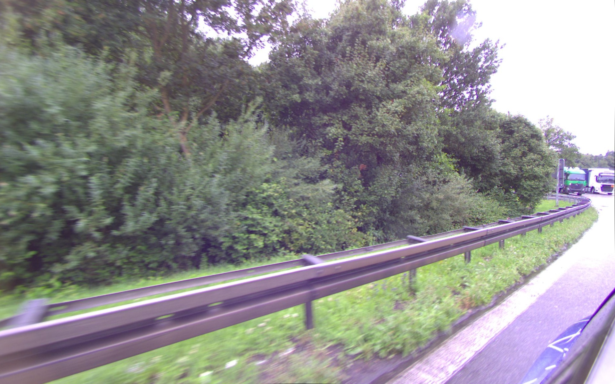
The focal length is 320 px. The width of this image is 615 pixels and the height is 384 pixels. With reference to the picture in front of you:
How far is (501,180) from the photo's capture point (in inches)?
814

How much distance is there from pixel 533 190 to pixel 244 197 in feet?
64.7

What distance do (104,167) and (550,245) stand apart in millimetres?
9801

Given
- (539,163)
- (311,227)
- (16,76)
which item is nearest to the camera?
(16,76)

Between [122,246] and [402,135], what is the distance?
384 inches

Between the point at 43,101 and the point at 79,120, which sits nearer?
the point at 43,101

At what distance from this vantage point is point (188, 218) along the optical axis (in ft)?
20.3

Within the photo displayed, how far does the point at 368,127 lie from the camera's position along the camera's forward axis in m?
10.1

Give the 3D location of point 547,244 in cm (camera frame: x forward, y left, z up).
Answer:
(743, -570, -126)

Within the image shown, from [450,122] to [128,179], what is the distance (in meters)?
14.6

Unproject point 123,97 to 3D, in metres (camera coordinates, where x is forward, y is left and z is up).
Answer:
(5.39, 3.06, 1.48)

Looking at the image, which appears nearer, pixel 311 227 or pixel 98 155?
pixel 98 155

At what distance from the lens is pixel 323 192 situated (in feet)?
31.6

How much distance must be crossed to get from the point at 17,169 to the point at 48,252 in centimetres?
200

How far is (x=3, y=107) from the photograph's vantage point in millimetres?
4511

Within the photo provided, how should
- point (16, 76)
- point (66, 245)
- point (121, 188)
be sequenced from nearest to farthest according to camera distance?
point (16, 76), point (121, 188), point (66, 245)

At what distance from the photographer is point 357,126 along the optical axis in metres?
10.9

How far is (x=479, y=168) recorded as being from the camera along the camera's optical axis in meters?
21.8

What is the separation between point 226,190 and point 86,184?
2605mm

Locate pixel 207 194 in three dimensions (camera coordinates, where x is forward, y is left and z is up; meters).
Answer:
(6.26, 1.88, -0.11)

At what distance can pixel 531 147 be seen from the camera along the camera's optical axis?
22039mm

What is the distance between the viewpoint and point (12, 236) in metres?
4.83

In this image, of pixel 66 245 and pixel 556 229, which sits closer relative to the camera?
pixel 66 245
